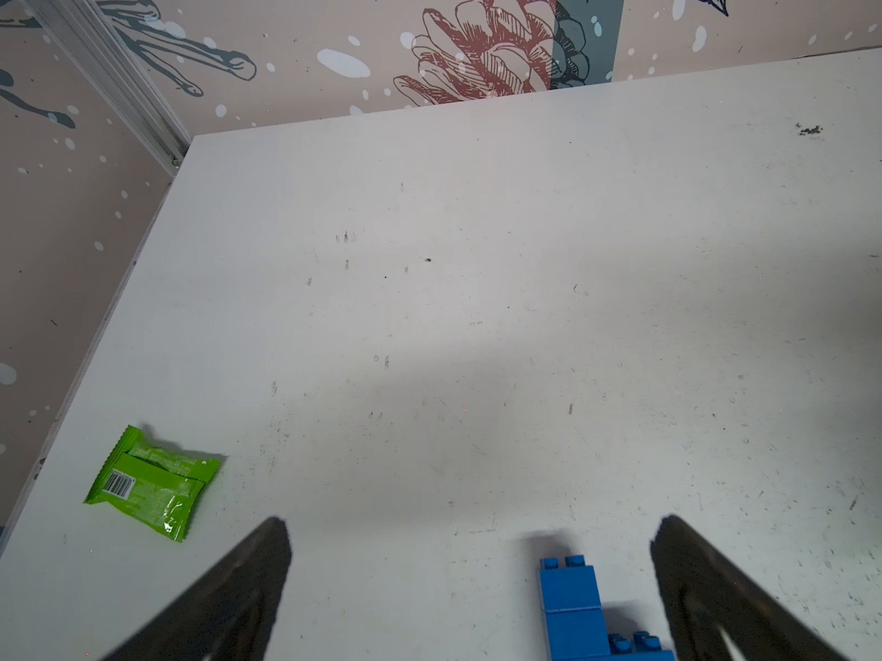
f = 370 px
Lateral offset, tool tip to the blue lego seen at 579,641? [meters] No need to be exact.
That's 0.06m to the right.
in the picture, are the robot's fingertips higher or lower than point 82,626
The robot's fingertips are higher in the picture.
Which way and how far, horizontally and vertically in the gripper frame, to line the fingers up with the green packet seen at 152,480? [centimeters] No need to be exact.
Move the gripper 23cm to the left and 13cm down.
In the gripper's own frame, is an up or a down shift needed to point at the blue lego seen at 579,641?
For pointing at the blue lego seen at 579,641, the required vertical shift in the tool frame is down.
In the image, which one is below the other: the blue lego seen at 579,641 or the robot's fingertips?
In the image, the blue lego seen at 579,641 is below the robot's fingertips.
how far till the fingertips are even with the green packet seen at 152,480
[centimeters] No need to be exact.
Close to 13cm.
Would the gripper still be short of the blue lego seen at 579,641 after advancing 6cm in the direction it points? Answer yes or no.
No
